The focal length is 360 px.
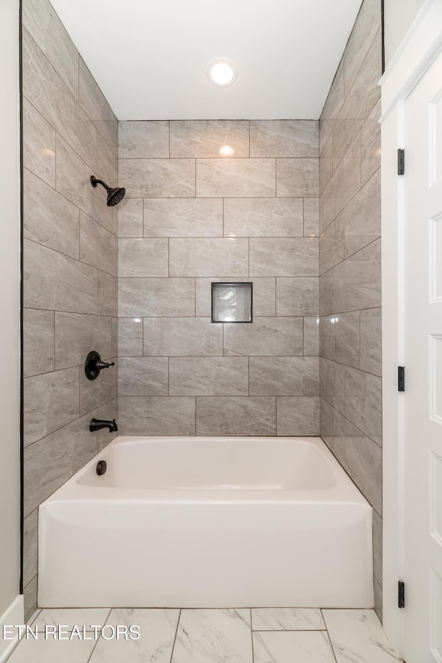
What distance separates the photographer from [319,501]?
5.06 ft

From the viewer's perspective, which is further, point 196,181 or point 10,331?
point 196,181

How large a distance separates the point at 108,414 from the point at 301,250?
1.69m

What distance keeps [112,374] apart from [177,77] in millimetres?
1839

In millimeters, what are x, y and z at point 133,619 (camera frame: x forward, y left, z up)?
(1478, 361, -1190)

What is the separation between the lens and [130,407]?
97.7 inches

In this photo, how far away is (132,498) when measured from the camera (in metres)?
1.57

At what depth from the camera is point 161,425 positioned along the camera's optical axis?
8.14 ft

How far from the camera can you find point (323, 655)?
1.31 m

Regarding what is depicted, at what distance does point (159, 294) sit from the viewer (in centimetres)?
247

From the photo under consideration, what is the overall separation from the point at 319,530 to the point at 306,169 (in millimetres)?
2178

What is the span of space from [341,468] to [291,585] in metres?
0.61

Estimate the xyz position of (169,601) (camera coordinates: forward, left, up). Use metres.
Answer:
(1.53, 0.22, -1.16)

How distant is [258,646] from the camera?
1351 millimetres

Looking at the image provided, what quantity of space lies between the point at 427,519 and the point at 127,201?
239cm

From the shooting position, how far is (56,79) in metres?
1.64

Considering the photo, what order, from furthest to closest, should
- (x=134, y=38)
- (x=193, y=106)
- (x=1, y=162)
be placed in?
(x=193, y=106)
(x=134, y=38)
(x=1, y=162)

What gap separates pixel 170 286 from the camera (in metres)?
2.47

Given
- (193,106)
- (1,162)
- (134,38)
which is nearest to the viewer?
(1,162)

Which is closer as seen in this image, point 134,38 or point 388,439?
point 388,439

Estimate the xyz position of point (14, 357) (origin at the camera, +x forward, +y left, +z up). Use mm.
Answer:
(1367, 790, -99)

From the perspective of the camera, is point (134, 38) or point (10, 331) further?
point (134, 38)

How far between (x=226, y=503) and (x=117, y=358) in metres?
1.32
